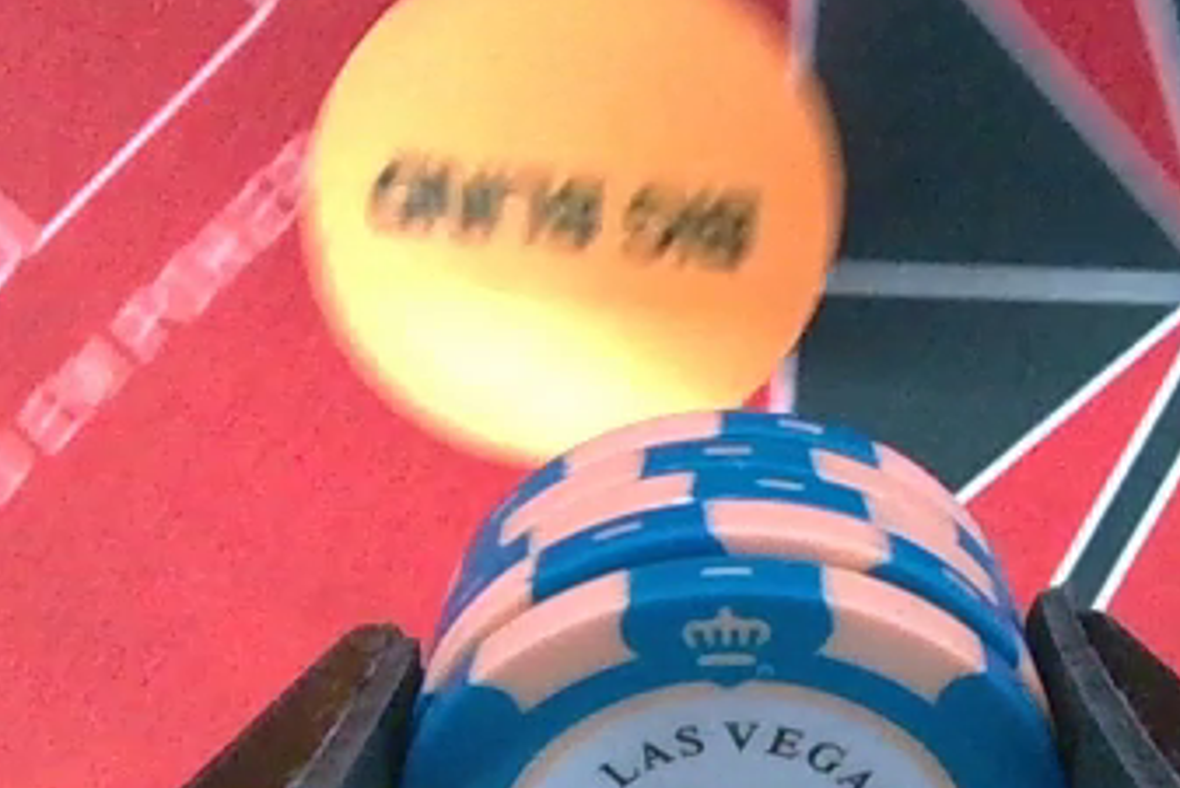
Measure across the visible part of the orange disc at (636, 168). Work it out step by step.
Actual size ≈ 5.0 cm
Endpoints: (309, 262), (828, 114)
Size in pixels = sqrt((828 - 309)^2 + (262 - 114)^2) = 540 px
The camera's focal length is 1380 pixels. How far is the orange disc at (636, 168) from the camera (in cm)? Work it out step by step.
Depth = focal length * actual size / size in pixels = 1380 * 5.0 / 540 = 12.8 cm
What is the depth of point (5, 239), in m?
0.130
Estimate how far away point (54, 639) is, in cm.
13.9
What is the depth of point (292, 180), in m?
0.129
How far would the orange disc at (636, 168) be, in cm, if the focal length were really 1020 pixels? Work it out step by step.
Depth = focal length * actual size / size in pixels = 1020 * 5.0 / 540 = 9.4 cm
